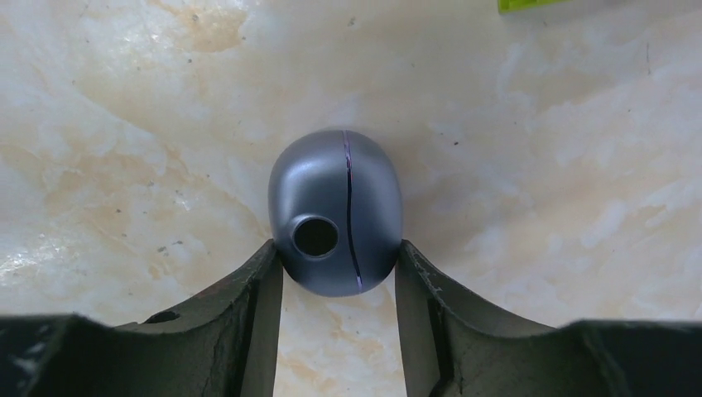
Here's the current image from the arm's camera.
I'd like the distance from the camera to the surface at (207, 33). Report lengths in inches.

About 4.7 in.

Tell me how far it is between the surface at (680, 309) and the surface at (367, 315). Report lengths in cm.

About 17.8 cm.

